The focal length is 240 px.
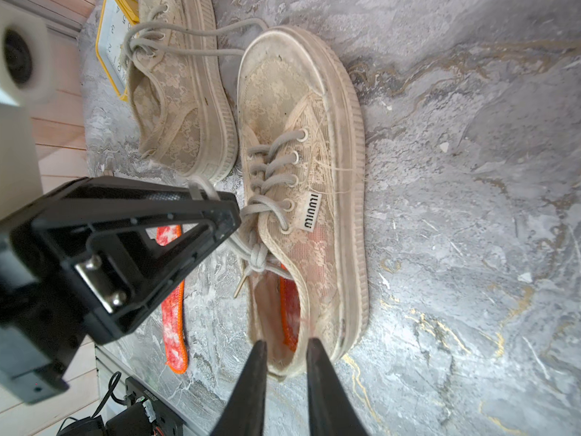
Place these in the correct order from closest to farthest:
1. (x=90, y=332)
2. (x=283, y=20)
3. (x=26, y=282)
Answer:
(x=26, y=282) → (x=90, y=332) → (x=283, y=20)

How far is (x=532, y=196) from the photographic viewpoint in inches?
5.57

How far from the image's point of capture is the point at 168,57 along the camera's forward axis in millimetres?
239

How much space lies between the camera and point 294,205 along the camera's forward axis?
165mm

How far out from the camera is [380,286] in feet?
0.644

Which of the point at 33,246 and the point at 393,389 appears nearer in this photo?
the point at 33,246

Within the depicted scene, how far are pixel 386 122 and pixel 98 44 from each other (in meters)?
0.483

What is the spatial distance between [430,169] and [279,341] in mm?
157

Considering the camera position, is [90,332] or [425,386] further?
[425,386]

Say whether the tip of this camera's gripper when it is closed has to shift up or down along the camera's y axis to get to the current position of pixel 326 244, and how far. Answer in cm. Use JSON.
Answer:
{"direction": "up", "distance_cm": 3.3}

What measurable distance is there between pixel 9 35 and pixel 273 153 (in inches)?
5.12

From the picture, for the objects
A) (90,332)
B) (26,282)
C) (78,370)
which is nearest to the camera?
(26,282)

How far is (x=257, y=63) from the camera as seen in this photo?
189mm

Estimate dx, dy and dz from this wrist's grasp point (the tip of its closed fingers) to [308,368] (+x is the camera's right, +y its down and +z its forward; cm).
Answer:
(0.6, -0.2, -1.3)

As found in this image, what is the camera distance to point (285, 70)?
17.9cm

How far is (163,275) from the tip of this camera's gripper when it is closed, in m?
0.074

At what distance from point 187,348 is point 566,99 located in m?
0.457

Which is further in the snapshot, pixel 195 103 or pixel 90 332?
pixel 195 103

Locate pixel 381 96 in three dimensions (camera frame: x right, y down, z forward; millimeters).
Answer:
(69, -87, 186)

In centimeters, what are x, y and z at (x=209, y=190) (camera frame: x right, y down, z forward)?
(-4.6, -1.5, 13.7)

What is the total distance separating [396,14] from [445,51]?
0.149 feet

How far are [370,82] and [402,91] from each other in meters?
0.026

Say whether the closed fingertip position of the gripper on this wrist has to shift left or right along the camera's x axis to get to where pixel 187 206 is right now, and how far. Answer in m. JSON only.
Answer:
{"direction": "left", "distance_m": 0.052}

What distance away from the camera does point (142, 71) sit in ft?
0.748

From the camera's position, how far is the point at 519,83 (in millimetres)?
141

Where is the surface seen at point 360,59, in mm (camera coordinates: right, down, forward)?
(55, -118, 193)

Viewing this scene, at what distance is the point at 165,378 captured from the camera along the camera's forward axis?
0.417 meters
